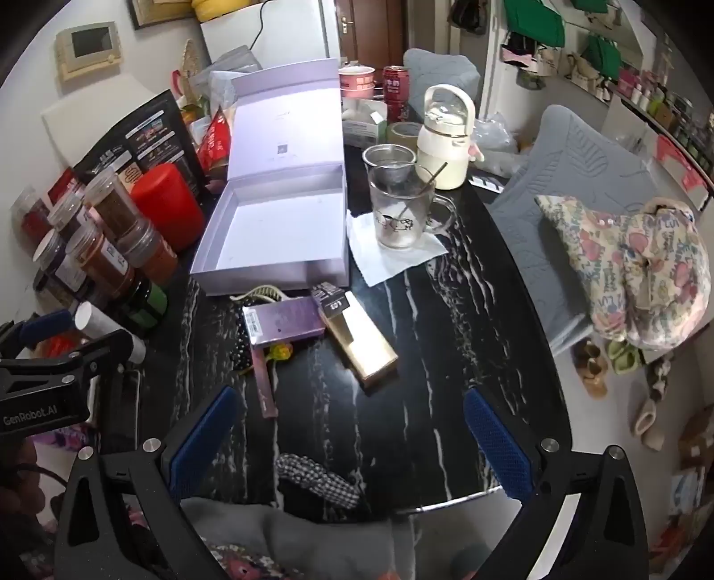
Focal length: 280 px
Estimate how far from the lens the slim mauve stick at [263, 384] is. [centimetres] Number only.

29.4

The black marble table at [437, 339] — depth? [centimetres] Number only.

32.3

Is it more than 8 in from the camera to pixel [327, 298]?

yes

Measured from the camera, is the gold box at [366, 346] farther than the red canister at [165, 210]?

no

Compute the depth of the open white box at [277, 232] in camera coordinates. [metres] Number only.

0.430

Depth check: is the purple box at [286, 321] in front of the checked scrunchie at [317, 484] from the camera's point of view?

no

